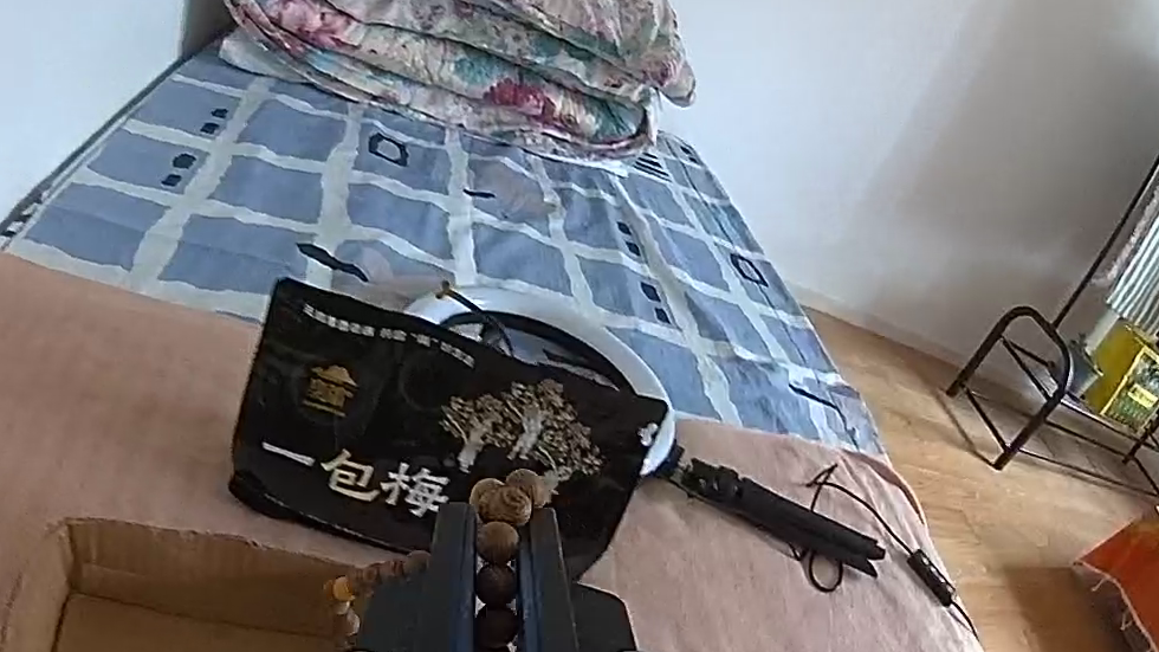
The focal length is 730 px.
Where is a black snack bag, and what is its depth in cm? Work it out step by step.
Location: (371, 414)
Edge pixels: (246, 387), (628, 498)
Apparent size = sqrt((628 - 246)^2 + (498 - 387)^2) = 398 px
True size ≈ 23.1 cm
Depth = focal length * true size / apparent size = 730 * 23.1 / 398 = 42.4 cm
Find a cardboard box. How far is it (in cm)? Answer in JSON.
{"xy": [188, 623], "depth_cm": 34.3}
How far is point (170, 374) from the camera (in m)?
0.477
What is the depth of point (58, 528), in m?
0.296
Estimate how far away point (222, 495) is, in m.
0.424
